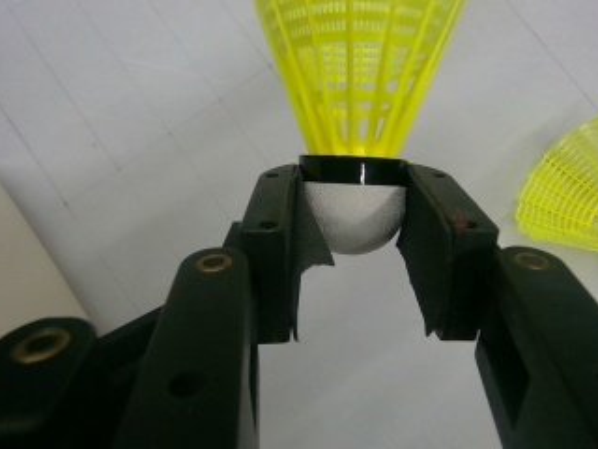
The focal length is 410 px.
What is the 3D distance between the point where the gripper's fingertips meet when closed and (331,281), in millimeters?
90

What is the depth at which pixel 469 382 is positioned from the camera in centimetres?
18.1

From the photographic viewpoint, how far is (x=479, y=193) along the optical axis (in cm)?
19.1

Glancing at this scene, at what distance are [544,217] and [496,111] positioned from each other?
2.28 inches

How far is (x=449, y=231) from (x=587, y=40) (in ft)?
0.635

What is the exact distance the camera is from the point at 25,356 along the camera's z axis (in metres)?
0.059

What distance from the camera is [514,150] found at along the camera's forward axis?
0.193 metres

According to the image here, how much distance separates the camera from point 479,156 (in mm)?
194

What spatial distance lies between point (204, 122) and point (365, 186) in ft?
0.419

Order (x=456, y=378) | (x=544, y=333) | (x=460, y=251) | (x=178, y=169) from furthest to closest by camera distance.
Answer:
(x=178, y=169)
(x=456, y=378)
(x=460, y=251)
(x=544, y=333)

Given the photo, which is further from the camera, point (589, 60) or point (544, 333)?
point (589, 60)

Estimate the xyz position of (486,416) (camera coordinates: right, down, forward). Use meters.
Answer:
(0.086, 0.088, 0.178)

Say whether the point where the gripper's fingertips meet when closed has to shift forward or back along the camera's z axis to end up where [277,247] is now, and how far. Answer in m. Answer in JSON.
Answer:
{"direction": "back", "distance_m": 0.027}

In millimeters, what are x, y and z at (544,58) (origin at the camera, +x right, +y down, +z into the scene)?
(126, -85, 197)

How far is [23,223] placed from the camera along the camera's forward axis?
19.0 centimetres

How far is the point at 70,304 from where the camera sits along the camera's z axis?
0.614 ft

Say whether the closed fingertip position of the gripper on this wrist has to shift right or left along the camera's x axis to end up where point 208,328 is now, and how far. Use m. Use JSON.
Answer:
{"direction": "left", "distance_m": 0.027}

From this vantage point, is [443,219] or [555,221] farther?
[555,221]

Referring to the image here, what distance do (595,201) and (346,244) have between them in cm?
15.0

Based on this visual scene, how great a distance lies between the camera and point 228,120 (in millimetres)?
204

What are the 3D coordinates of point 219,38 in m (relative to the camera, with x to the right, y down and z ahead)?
(-0.040, -0.095, 0.210)

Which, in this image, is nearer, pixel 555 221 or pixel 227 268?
pixel 227 268

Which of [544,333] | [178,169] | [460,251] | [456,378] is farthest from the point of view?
[178,169]

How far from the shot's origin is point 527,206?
18.7 centimetres

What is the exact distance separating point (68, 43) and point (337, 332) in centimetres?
19.7

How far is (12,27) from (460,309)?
253 mm

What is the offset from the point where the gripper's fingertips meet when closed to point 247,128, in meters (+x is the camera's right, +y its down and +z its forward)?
(-0.038, -0.043, 0.096)
